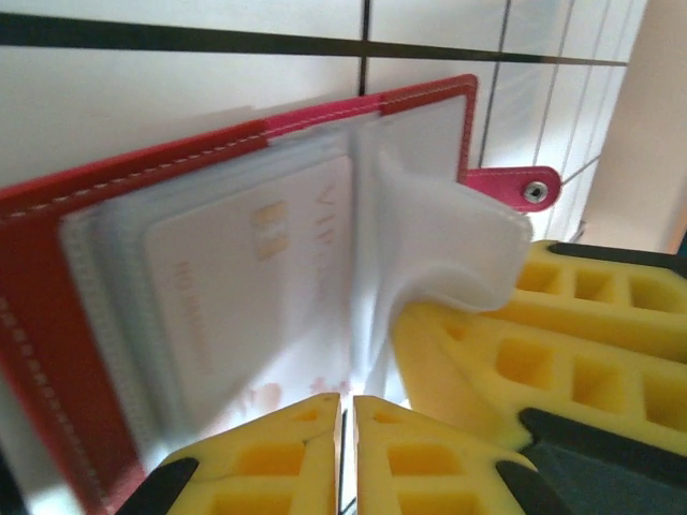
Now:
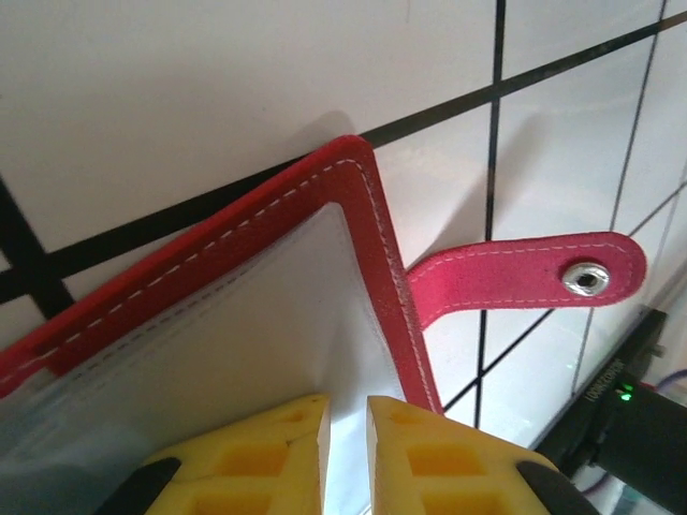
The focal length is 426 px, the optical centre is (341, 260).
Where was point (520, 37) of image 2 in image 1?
[510, 30]
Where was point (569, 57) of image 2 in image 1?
[525, 54]
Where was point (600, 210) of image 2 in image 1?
hidden
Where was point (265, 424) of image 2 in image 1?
on the gripper
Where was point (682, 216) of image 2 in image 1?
[559, 212]
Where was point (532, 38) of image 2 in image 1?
[514, 34]
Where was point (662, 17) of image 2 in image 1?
[560, 55]
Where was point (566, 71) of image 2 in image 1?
[523, 62]
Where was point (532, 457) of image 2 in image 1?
on the gripper
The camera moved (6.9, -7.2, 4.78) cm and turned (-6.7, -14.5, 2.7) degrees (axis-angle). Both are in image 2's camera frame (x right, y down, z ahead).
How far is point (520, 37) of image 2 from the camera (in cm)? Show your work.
Match in image 1: (510, 30)
Lens distortion: small
Without the rotation = (510, 30) rotated by (6.7, 14.5, -2.7) degrees = (658, -96)
Disparity in x = 658 - 520 = 138 px
Pixels from centre = 658 - 341 = 317 px
Depth = (focal length * move right - pixels from centre * move ahead) / disparity = (426 * 6.9 - 317 * 4.78) / 138 = (2939.4 - 1515.26) / 138 = 1424.14 / 138 = 10.3 cm
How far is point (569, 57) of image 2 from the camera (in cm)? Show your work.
Match in image 1: (525, 54)
Lens distortion: small
Without the rotation = (525, 54) rotated by (6.7, 14.5, -2.7) degrees = (679, -68)
Disparity in y = -68 - 57 = -125 px
Pixels from centre = -68 - 260 = -328 px
Depth = (focal length * move down - pixels from centre * move ahead) / disparity = (426 * (-7.2) - (-328) * 4.78) / (-125) = (-3067.2 - (-1567.84)) / (-125) = -1499.36 / (-125) = 12.0 cm
